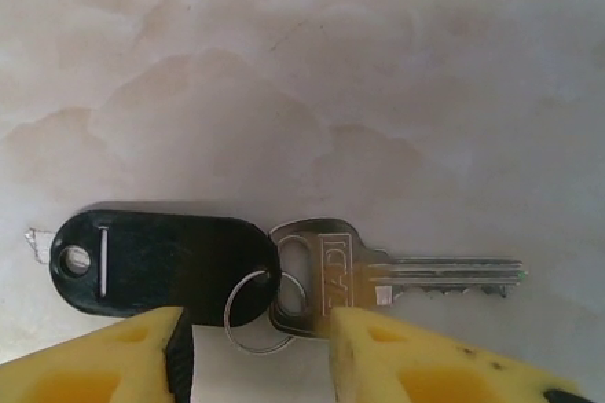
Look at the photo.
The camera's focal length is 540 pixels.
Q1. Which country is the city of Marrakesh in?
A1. Morocco

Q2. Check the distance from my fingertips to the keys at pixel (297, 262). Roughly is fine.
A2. 23 mm.

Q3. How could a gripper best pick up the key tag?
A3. Pinch it gently by its long sides.

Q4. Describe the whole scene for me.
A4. The camera looks at a pale surface with a faint marbled pattern. A dark plastic tag and a silvery key, joined by a thin metal ring, lie across it. Two yellow gripper fingers reach in from the bottom edge.

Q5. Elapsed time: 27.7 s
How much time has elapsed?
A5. 27.7 s

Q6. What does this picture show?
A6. A metal key on a ring with a dark plastic tag lies on a pale, marbled surface, with two yellow gripper fingers in front of it.

